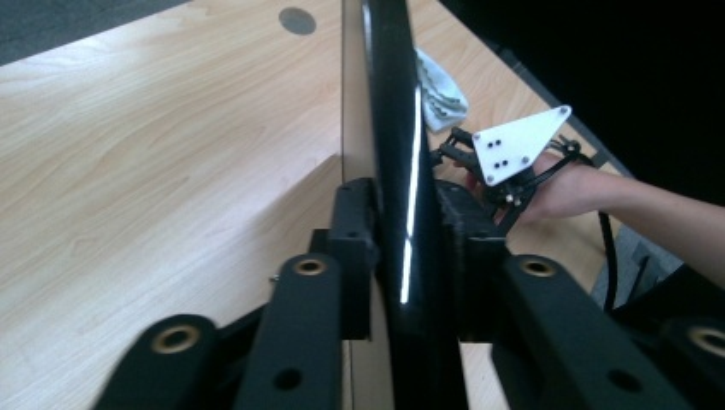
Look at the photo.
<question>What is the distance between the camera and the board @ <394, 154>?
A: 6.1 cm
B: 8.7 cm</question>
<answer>B</answer>
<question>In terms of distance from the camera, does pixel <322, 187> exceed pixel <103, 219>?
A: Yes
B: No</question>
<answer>A</answer>
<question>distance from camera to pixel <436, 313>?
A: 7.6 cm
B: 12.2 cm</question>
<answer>A</answer>
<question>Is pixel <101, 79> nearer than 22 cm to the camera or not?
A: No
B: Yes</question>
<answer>A</answer>
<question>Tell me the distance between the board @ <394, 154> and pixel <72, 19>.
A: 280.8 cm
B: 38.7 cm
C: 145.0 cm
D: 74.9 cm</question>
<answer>C</answer>
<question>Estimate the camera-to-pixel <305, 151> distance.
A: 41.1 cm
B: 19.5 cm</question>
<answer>A</answer>
